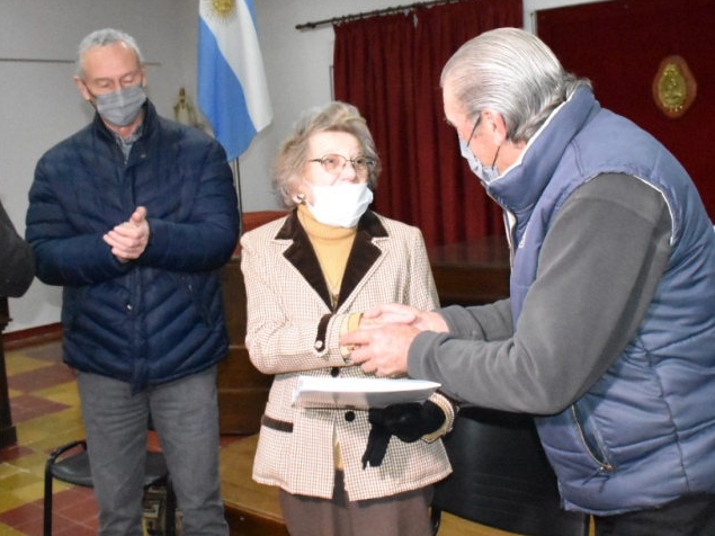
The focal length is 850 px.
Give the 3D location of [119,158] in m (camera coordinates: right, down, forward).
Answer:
(-0.67, -0.31, 2.41)

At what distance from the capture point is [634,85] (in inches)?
216

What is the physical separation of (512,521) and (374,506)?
0.39m

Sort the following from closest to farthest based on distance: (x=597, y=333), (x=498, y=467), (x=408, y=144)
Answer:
(x=597, y=333) < (x=498, y=467) < (x=408, y=144)

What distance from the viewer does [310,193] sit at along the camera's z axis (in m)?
2.02

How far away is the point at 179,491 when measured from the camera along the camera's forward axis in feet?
7.93

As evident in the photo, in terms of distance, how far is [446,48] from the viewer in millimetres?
6153

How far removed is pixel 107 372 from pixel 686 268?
5.18 ft

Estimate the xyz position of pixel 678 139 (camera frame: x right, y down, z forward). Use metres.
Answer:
(2.05, -0.82, 5.39)

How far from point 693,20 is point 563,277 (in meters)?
4.60

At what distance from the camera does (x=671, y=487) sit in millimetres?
1345

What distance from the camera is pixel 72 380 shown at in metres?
5.95

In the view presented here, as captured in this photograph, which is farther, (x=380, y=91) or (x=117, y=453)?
(x=380, y=91)

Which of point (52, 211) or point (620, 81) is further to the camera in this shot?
point (620, 81)

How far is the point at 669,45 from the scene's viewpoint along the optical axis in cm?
530

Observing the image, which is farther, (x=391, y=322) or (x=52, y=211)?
(x=52, y=211)

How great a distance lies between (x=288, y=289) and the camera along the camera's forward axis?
1958 millimetres

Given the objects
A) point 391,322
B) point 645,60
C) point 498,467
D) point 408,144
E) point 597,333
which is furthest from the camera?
point 408,144

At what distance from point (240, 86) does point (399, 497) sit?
3.23 meters

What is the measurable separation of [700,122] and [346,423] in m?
4.20

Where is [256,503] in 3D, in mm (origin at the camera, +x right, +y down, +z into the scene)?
(-382, 890, 3278)

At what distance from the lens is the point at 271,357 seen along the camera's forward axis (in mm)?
1882

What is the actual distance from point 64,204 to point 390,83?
176 inches
